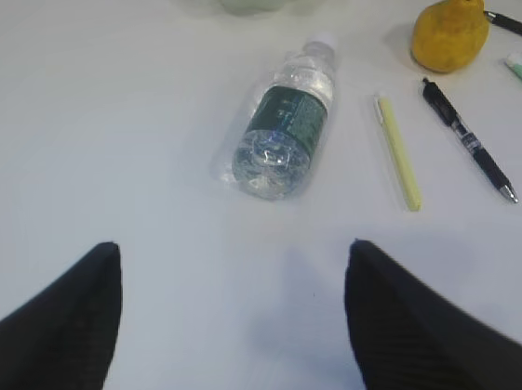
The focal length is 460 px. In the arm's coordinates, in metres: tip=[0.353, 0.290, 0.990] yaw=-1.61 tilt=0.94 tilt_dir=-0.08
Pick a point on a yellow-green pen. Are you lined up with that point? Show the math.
Yellow-green pen: at (384, 109)
Going straight down, the gripper lands at: (209, 383)
Offset right in the image ≈ 0.159 m
Offset up in the image ≈ 0.235 m
Image right, in the arm's axes = (cos(yaw), sin(yaw)) = (cos(-1.61), sin(-1.61)) = (-0.039, -0.999)
Image up, in the arm's axes = (-sin(yaw), cos(yaw)) = (0.999, -0.039)
Move = offset right * image right + offset up * image up = 0.159 * (-0.039, -0.999) + 0.235 * (0.999, -0.039) = (0.229, -0.168) m
New position = tip + move = (0.353, 0.290) + (0.229, -0.168) = (0.582, 0.122) m
Length of the move = sqrt(0.229^2 + (-0.168)^2) = 0.284 m
Lined up (within 0.02 m)? 0.284 >= 0.02, so no
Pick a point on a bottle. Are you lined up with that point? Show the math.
Bottle: at (273, 159)
Going straight down, the gripper lands at: (209, 383)
Offset right in the image ≈ 0.043 m
Offset up in the image ≈ 0.149 m
Image right, in the arm's axes = (cos(yaw), sin(yaw)) = (cos(-1.61), sin(-1.61)) = (-0.039, -0.999)
Image up, in the arm's axes = (-sin(yaw), cos(yaw)) = (0.999, -0.039)
Move = offset right * image right + offset up * image up = 0.043 * (-0.039, -0.999) + 0.149 * (0.999, -0.039) = (0.147, -0.049) m
New position = tip + move = (0.353, 0.290) + (0.147, -0.049) = (0.500, 0.241) m
Length of the move = sqrt(0.147^2 + (-0.049)^2) = 0.155 m
Lined up (within 0.02 m)? 0.155 >= 0.02, so no
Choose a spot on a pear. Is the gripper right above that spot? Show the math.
Pear: at (450, 34)
Going straight down, the gripper lands at: (209, 383)
Offset right in the image ≈ 0.219 m
Offset up in the image ≈ 0.296 m
Image right, in the arm's axes = (cos(yaw), sin(yaw)) = (cos(-1.61), sin(-1.61)) = (-0.039, -0.999)
Image up, in the arm's axes = (-sin(yaw), cos(yaw)) = (0.999, -0.039)
Move = offset right * image right + offset up * image up = 0.219 * (-0.039, -0.999) + 0.296 * (0.999, -0.039) = (0.287, -0.230) m
New position = tip + move = (0.353, 0.290) + (0.287, -0.230) = (0.640, 0.060) m
Length of the move = sqrt(0.287^2 + (-0.230)^2) = 0.368 m
Lined up (within 0.02 m)? 0.368 >= 0.02, so no
